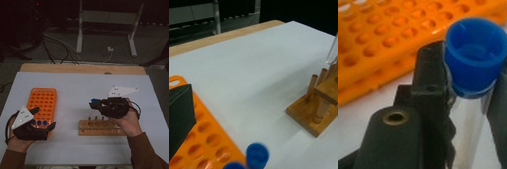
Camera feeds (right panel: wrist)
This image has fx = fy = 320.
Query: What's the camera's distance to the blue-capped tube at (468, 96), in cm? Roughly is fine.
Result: It's roughly 8 centimetres from the lens.
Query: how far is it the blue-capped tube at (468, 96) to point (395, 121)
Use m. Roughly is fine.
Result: Around 0.02 metres.
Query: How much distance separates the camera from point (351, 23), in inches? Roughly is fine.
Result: I'd say 14 inches.
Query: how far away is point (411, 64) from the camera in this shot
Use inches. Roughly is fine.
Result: Roughly 14 inches.
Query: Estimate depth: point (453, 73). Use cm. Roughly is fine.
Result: Roughly 8 centimetres from the viewpoint.
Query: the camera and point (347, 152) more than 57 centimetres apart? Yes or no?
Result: No
